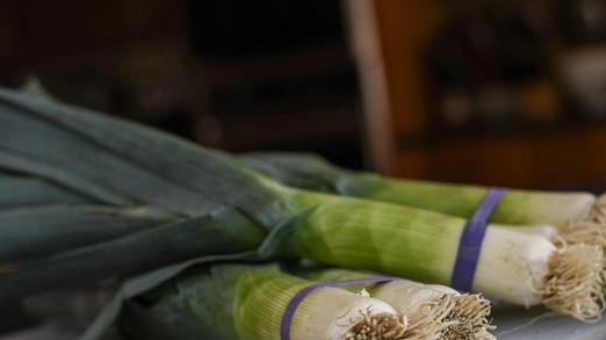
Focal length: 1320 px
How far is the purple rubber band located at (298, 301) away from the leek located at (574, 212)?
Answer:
16.6 cm
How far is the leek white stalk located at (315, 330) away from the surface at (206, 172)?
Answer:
17.6 cm
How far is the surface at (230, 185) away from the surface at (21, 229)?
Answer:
12.1 cm
